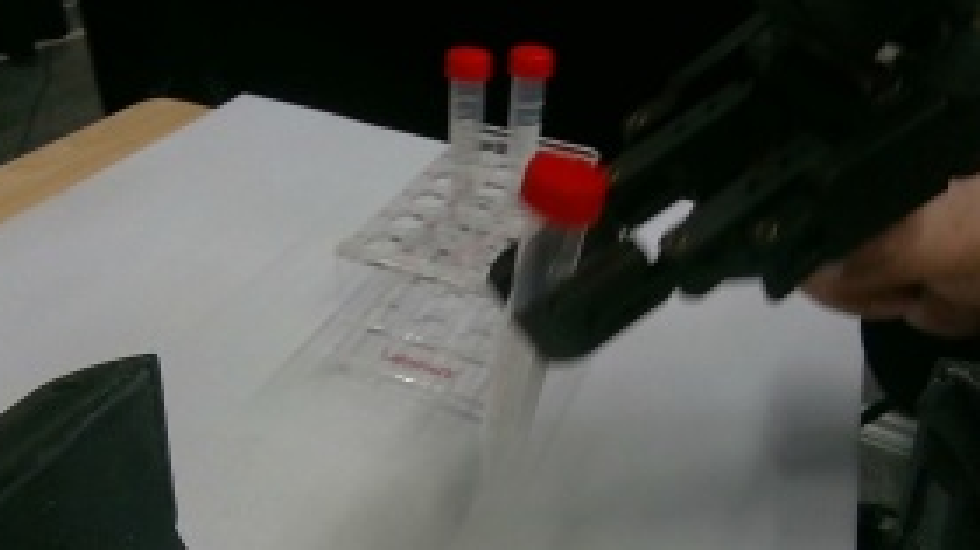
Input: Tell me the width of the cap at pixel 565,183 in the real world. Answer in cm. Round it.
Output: 2 centimetres
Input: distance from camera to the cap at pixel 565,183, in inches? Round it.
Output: 7 inches
